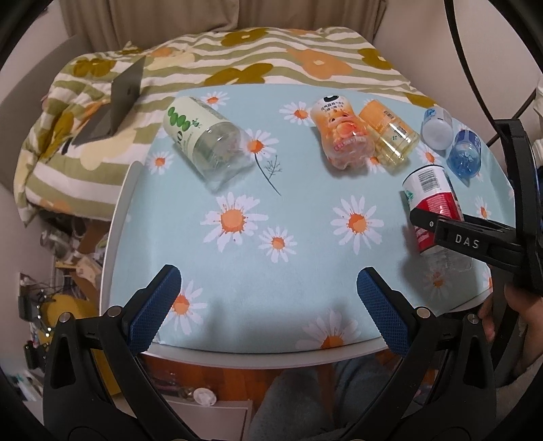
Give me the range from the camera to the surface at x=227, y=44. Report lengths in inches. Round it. That's 33 inches.
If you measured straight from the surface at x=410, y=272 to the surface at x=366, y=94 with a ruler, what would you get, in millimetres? Around 326 millimetres, point to point.
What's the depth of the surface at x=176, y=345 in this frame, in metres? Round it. 0.15 metres, roughly.
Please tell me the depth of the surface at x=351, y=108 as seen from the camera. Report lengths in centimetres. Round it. Maybe 22 centimetres.
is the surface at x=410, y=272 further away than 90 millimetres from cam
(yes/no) yes
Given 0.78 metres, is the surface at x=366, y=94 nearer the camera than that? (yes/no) yes
